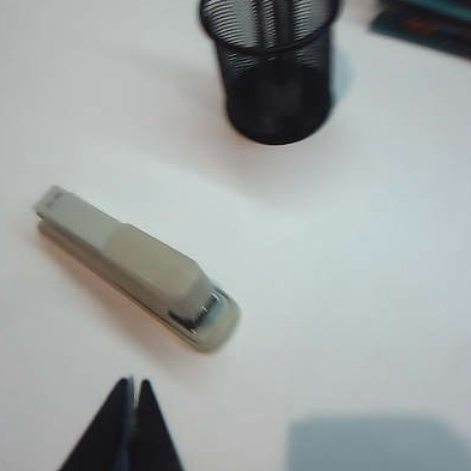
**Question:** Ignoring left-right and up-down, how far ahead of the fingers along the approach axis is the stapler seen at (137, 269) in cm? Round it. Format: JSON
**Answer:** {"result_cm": 17}

